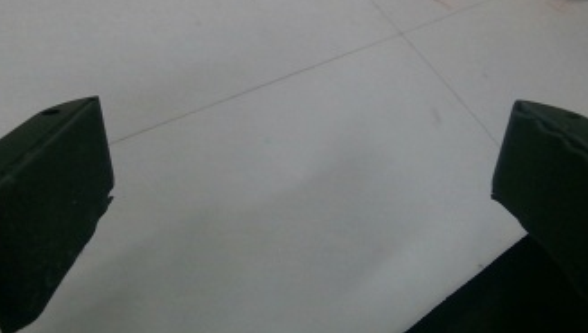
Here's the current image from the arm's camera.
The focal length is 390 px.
Need depth of the point at (110, 247) from the camera. Give it in meters.
0.123 metres

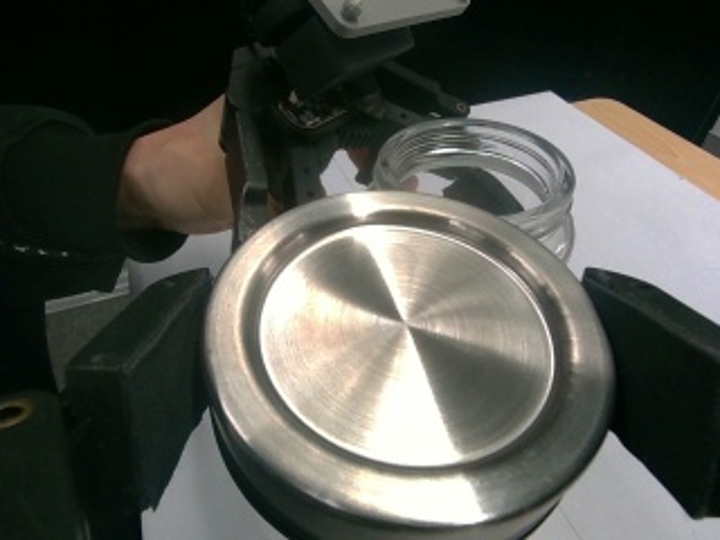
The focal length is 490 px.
Need depth of the point at (554, 70) from the camera. Give it in meters.
1.199 metres

